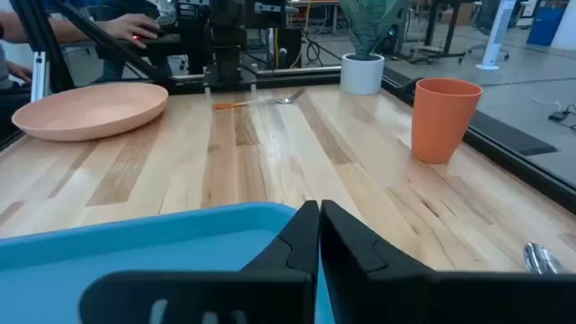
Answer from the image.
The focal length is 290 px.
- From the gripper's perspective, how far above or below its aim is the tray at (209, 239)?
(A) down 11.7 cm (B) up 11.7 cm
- A
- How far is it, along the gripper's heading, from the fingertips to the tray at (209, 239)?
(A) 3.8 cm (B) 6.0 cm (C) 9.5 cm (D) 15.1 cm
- D
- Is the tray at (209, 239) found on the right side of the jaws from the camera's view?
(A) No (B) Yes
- A
